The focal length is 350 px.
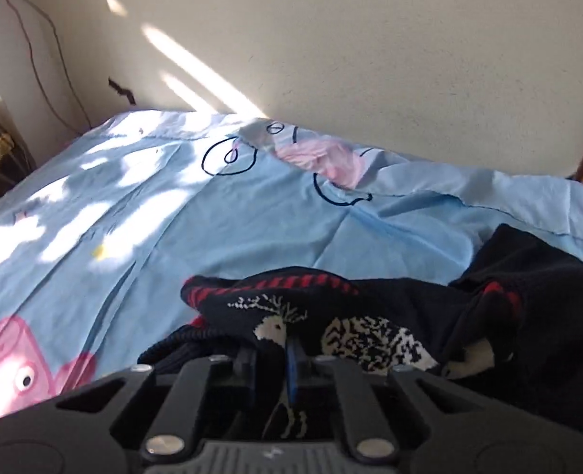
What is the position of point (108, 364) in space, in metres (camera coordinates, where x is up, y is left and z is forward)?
(-0.096, 0.139, 0.233)

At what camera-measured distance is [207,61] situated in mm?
440

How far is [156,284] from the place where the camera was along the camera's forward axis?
0.282 m

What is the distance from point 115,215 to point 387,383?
0.353 metres

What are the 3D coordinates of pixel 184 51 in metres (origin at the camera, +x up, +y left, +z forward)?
(0.267, 0.148, 0.443)

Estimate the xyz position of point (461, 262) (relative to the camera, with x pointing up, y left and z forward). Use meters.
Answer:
(-0.018, -0.135, 0.258)

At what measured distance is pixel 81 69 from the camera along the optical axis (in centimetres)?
56.1

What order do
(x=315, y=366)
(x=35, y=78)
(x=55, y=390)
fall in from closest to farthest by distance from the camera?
(x=315, y=366) < (x=55, y=390) < (x=35, y=78)

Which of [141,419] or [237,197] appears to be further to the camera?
[237,197]

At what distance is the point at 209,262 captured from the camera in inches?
11.48

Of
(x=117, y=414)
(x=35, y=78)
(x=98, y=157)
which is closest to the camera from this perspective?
(x=117, y=414)

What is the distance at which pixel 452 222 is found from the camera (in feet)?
0.957

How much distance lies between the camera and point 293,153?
0.385m

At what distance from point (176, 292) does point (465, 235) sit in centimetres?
24.5

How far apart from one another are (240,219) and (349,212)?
9.9 cm

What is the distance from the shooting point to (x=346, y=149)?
38.5cm

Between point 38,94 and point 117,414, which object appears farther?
point 38,94

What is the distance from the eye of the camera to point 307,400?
83 mm

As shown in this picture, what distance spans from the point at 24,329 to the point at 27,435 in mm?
300

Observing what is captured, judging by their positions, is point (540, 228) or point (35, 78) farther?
point (35, 78)

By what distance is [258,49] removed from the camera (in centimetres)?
39.5

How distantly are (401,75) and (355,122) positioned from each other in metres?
0.088

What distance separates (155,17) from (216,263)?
15.09 inches
